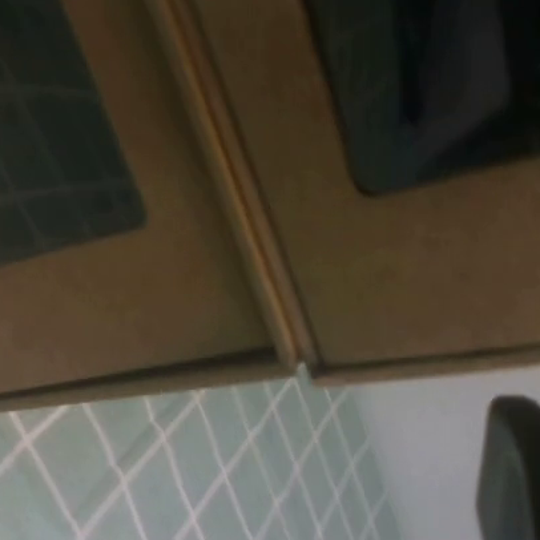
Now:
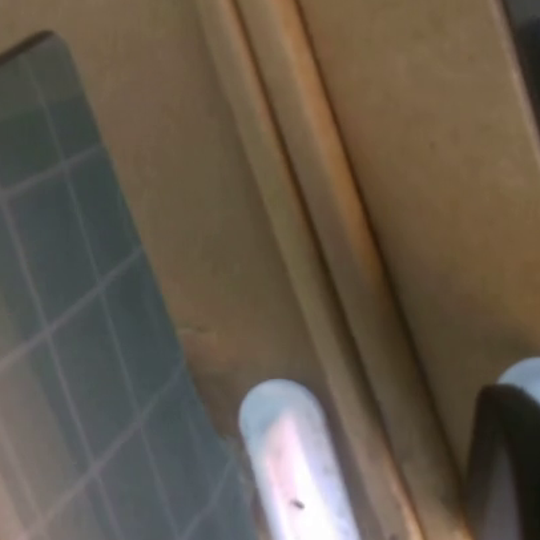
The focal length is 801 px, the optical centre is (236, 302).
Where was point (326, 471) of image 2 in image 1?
out of view
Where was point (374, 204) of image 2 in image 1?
out of view
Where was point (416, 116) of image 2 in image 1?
out of view
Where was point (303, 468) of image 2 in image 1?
out of view
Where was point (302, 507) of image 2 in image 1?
out of view
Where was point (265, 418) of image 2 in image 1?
out of view
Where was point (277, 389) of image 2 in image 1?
out of view
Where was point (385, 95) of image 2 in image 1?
out of view
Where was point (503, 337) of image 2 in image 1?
out of view
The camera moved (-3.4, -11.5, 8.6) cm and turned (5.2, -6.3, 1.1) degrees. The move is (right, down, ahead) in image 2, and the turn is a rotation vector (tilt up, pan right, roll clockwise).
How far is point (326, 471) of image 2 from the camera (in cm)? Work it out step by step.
In image 1: out of view, so can't triangulate
Depth by eye ~ 13.3 cm
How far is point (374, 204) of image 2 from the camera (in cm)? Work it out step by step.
In image 1: out of view, so can't triangulate
Depth by eye ~ 12.0 cm
